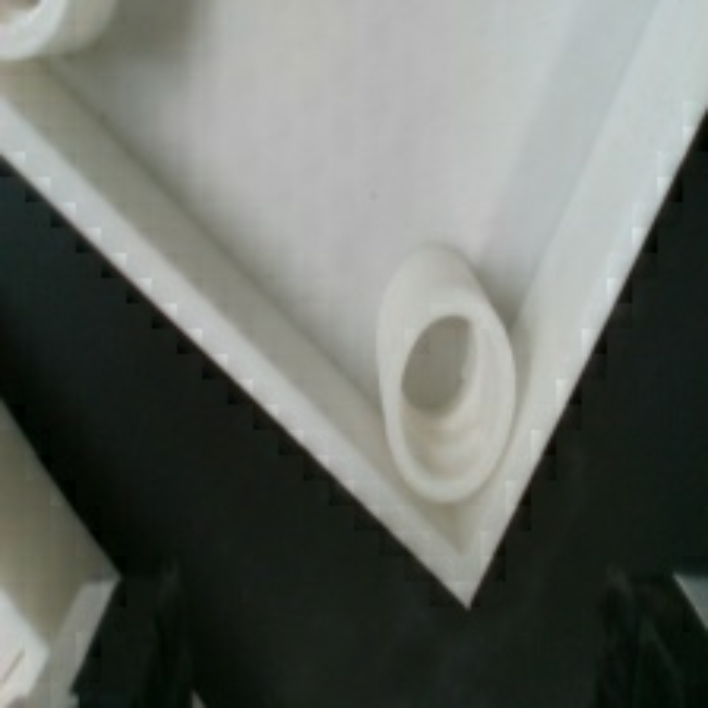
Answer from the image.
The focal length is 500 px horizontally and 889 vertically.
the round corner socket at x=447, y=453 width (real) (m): 0.033
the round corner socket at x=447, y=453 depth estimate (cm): 13.4
